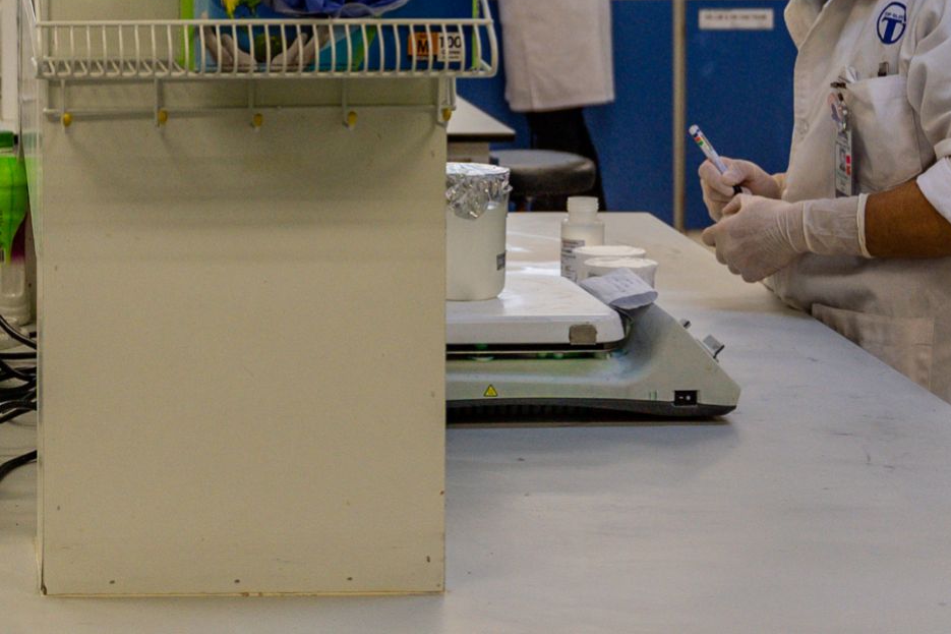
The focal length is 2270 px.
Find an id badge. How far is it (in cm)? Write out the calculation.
Position in the image: (842, 147)
Edge pixels: (838, 93), (846, 194)
Span in the image = sqrt((846 - 838)^2 + (194 - 93)^2) = 101 px
Actual span: about 11.5 cm
Depth = focal length * actual span / span in the image = 2270 * 11.5 / 101 = 258.5 cm
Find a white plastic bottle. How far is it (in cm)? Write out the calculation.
Position in the image: (579, 231)
Edge pixels: (566, 278), (589, 195)
Span in the image = sqrt((589 - 566)^2 + (278 - 195)^2) = 86 px
Actual span: about 9.8 cm
Depth = focal length * actual span / span in the image = 2270 * 9.8 / 86 = 258.7 cm
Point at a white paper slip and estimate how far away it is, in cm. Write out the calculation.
Position in the image: (620, 289)
Edge pixels: (580, 282), (655, 295)
Span in the image = sqrt((655 - 580)^2 + (295 - 282)^2) = 76 px
Actual span: about 7.6 cm
Depth = focal length * actual span / span in the image = 2270 * 7.6 / 76 = 227.0 cm
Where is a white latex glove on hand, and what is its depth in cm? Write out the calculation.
Position in the image: (785, 233)
Edge pixels: (702, 239), (865, 222)
Span in the image = sqrt((865 - 702)^2 + (239 - 222)^2) = 164 px
Actual span: about 18.3 cm
Depth = focal length * actual span / span in the image = 2270 * 18.3 / 164 = 253.3 cm
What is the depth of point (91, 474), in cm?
182.0
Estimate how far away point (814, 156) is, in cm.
262.0
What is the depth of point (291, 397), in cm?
182.8
